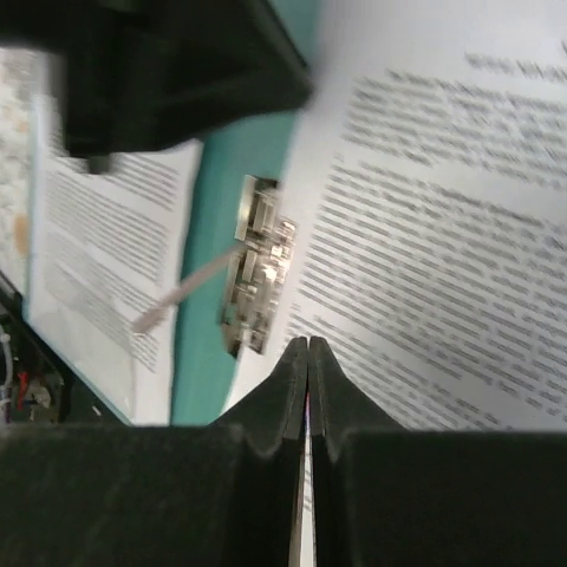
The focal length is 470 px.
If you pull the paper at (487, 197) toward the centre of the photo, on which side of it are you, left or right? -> left
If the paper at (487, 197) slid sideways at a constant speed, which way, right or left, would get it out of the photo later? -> left
